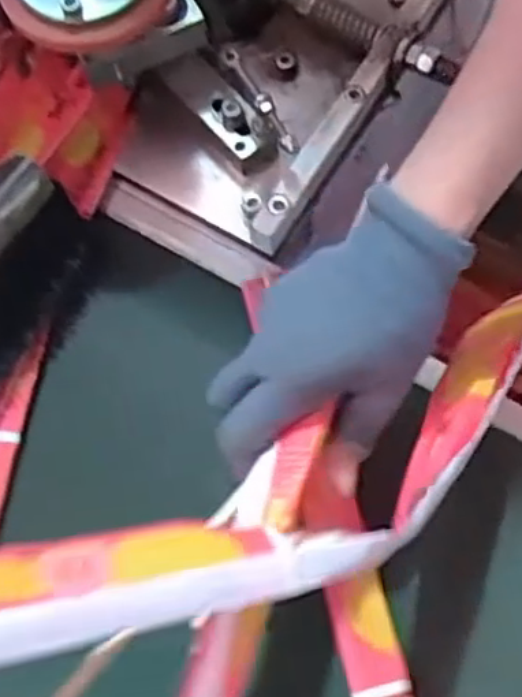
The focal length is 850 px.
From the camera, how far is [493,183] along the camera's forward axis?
0.355 meters

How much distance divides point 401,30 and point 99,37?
7.77 inches

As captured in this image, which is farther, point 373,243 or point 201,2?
point 201,2

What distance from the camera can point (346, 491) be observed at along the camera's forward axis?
1.308ft

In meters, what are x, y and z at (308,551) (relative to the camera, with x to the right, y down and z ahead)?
(0.017, 0.069, 0.306)

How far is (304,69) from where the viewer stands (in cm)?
53.8

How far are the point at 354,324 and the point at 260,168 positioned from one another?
183mm

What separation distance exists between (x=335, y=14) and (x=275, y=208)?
0.475 ft

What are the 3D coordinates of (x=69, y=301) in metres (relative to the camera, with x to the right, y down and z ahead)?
(-0.106, -0.028, 0.486)

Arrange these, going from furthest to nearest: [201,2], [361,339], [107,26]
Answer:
[201,2] → [107,26] → [361,339]

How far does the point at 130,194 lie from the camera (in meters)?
0.518

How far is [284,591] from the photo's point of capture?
304mm

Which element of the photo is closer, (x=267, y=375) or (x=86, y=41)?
(x=267, y=375)

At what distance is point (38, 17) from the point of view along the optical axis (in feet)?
1.352

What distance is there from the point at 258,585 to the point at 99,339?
0.239 m

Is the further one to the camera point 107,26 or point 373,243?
point 107,26

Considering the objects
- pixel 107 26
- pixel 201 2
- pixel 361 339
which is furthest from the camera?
pixel 201 2

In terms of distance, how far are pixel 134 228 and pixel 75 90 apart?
0.291ft

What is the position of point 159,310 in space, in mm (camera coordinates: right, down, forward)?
(-59, -23, 506)

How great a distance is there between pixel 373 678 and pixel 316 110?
0.327 meters

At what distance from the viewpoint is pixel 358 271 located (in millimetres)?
377

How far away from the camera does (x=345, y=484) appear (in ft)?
1.302

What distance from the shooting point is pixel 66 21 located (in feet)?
1.354
